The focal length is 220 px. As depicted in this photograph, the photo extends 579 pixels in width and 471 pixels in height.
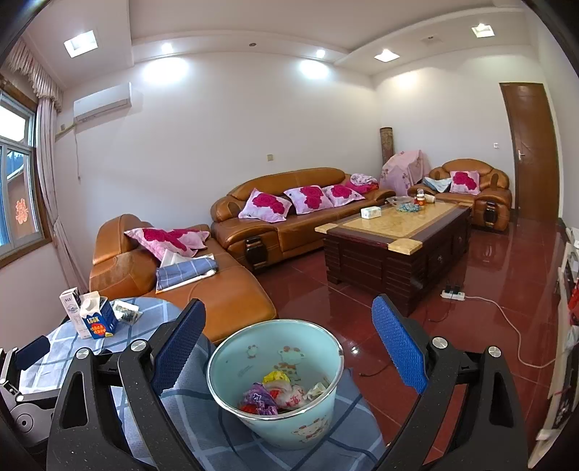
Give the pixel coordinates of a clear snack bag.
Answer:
(127,312)

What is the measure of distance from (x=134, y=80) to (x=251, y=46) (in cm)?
174.3

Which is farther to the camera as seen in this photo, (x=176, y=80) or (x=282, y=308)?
(x=176, y=80)

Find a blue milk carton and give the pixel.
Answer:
[98,319]

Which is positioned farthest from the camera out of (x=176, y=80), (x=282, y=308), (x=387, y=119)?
(x=387, y=119)

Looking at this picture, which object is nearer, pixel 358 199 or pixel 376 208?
pixel 376 208

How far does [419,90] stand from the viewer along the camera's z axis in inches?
112.67

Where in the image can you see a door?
(532, 152)

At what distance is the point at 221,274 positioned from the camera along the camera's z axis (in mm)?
1199

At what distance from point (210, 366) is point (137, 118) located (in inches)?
115.55

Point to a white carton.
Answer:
(71, 308)

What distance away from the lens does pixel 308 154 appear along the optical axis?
10.647 ft

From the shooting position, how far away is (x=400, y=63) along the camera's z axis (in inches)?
114.06

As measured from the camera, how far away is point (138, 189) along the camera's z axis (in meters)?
2.193

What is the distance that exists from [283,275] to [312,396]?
1.645 metres

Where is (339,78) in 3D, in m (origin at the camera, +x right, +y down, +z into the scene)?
(1.004, -3.014, 3.357)

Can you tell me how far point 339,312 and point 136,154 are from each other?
2.707 meters

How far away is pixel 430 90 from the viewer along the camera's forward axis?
2.640 meters

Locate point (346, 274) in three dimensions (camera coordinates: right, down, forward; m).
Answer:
(0.416, 0.251, 1.502)

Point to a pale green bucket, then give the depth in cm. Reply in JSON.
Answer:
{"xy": [315, 424], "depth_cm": 25.8}

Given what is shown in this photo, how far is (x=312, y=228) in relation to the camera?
220.8 cm

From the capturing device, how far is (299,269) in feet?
6.711
